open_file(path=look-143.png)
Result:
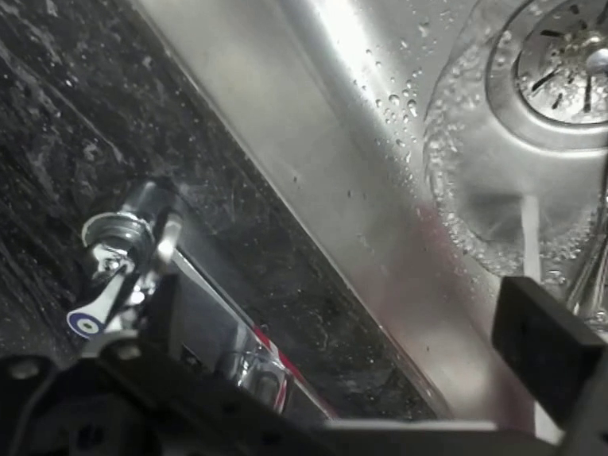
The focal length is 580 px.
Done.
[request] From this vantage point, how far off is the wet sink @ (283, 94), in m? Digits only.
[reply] 0.287
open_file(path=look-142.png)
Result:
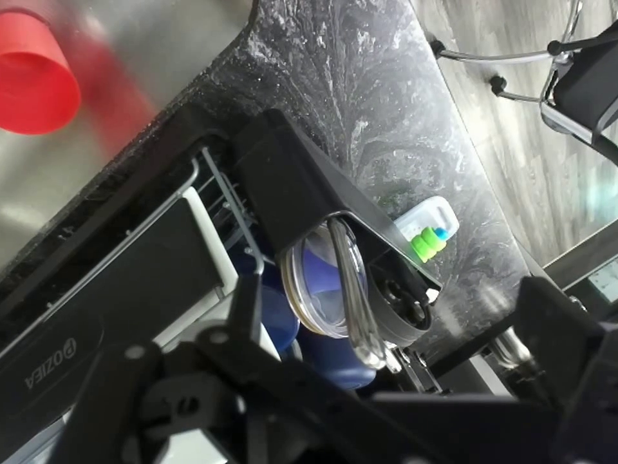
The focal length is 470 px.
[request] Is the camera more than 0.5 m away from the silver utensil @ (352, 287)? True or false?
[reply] False
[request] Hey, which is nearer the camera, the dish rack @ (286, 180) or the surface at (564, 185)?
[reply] dish rack @ (286, 180)
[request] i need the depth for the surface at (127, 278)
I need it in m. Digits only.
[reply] 0.351
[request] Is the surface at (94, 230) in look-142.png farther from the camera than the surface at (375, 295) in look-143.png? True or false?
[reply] True
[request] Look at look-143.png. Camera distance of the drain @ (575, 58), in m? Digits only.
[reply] 0.336
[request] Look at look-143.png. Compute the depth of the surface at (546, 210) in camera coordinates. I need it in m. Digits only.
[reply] 0.402
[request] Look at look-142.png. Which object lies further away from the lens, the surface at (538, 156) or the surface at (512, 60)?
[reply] surface at (538, 156)
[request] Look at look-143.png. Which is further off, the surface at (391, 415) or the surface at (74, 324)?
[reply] surface at (391, 415)
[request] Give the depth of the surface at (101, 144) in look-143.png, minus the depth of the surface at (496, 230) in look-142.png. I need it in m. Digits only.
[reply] -0.678
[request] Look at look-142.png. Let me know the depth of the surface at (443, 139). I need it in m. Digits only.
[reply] 0.584
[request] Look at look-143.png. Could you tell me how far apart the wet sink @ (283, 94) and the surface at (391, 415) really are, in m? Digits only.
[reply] 0.197
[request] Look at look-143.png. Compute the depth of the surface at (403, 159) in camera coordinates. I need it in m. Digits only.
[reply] 0.378
